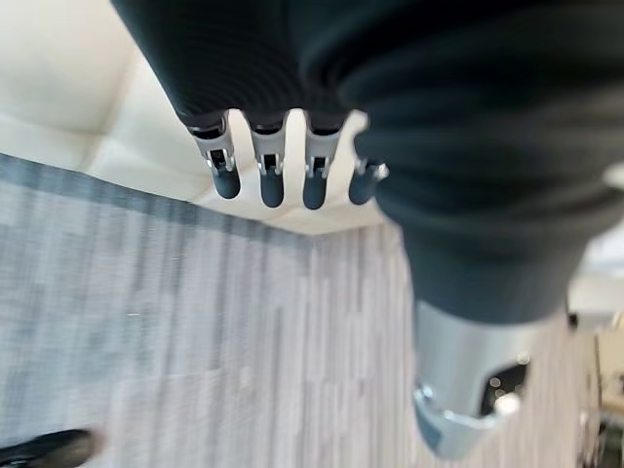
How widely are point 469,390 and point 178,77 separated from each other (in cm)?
10.7

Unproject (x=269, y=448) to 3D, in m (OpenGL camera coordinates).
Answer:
(-0.139, -0.555, -0.864)

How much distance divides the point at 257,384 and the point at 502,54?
0.93 m

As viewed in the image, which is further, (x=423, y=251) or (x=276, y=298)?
(x=276, y=298)

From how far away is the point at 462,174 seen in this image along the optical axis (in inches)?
2.13

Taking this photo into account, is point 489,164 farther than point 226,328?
No

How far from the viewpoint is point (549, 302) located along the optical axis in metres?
0.06

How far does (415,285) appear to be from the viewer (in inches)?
3.10

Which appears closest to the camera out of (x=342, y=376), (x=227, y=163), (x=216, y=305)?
(x=227, y=163)

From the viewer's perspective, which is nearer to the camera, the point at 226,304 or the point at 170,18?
the point at 170,18

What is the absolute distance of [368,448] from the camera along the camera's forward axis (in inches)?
44.51

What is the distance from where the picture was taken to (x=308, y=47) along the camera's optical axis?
6.5cm

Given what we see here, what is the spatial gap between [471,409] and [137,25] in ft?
0.39

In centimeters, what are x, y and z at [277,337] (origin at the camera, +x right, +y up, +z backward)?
(-12.4, -25.8, -91.1)

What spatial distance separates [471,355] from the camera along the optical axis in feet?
0.23

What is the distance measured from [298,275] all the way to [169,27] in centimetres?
92.7

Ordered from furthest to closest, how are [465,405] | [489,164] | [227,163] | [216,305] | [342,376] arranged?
[342,376]
[216,305]
[227,163]
[465,405]
[489,164]

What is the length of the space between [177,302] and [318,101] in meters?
0.76

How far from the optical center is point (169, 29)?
63 mm

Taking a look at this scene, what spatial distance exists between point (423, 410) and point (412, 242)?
5.4 cm

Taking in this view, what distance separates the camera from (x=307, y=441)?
95.3 centimetres

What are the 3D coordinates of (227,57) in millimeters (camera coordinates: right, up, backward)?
(-22, 46, -73)

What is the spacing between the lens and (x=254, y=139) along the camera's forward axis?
0.553 ft
